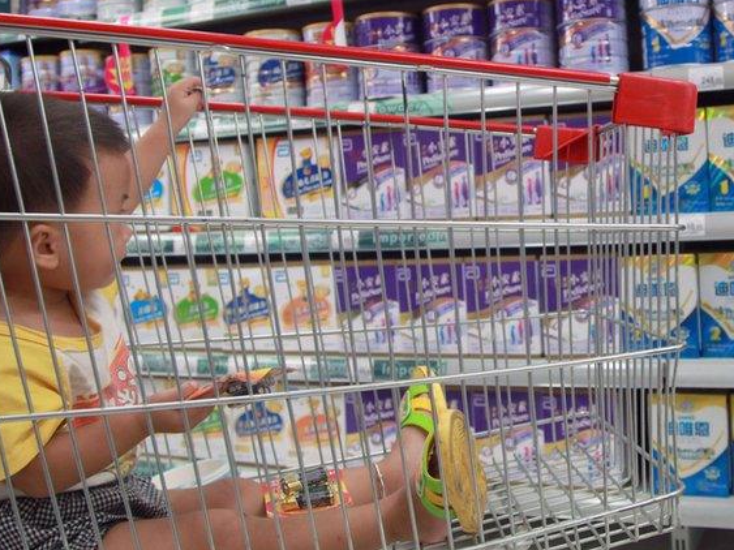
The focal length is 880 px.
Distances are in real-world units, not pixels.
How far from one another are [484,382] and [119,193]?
1.53ft

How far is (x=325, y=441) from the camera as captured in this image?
2.19m

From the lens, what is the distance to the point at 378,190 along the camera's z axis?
7.08ft

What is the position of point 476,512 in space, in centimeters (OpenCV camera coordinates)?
(12, 26, 94)

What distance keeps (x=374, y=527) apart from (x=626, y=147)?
21.7 inches

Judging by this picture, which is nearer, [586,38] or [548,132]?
[548,132]

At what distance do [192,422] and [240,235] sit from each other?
1232 mm

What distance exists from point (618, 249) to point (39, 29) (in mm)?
881

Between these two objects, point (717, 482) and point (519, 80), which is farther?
point (717, 482)

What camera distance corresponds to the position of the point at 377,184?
217cm

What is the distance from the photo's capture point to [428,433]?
105 cm

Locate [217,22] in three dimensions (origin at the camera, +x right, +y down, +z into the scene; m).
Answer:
(-0.44, -0.75, 2.67)

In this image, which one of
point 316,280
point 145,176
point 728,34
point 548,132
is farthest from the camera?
point 316,280

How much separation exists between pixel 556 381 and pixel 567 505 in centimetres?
73

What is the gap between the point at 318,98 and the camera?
2348 millimetres

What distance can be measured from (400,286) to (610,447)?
3.12ft

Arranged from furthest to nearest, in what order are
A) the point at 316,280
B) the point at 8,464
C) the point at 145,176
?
the point at 316,280 → the point at 145,176 → the point at 8,464

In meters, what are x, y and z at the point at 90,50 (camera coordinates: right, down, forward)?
(-0.84, -0.69, 2.79)

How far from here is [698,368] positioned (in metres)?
1.83

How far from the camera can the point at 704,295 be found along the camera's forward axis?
1880mm

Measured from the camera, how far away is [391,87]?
86.3 inches

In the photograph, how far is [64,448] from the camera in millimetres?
917
